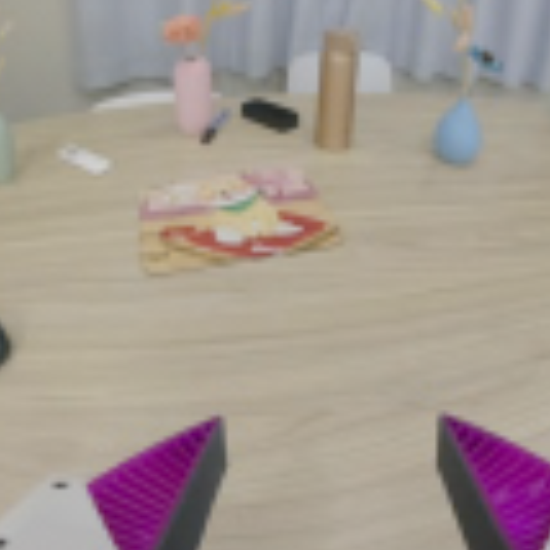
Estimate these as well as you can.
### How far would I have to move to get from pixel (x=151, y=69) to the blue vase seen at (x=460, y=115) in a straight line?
Approx. 97.6 centimetres

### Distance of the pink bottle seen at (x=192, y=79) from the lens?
Approx. 73.3 centimetres

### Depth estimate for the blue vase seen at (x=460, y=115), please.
Approx. 69.5 centimetres

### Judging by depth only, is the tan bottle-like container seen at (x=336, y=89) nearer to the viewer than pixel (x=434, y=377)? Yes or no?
No

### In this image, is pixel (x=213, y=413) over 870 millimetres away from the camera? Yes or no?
No

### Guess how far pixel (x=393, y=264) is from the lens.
Approx. 54.2 centimetres

